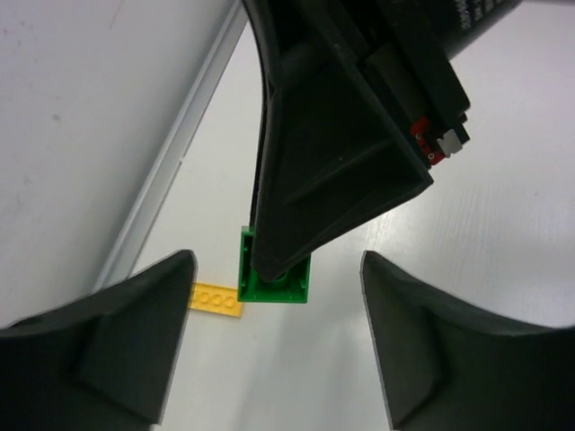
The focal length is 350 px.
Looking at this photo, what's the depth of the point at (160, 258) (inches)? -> Maybe 18.0 in.
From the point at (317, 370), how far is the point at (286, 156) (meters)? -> Around 0.317 m, point to point.
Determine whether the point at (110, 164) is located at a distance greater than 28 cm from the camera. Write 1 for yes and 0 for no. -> 1
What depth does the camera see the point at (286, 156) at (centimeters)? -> About 12.6 cm from the camera.
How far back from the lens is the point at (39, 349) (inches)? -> Around 2.4 in.
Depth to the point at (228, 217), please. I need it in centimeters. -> Close to 46.2 cm.
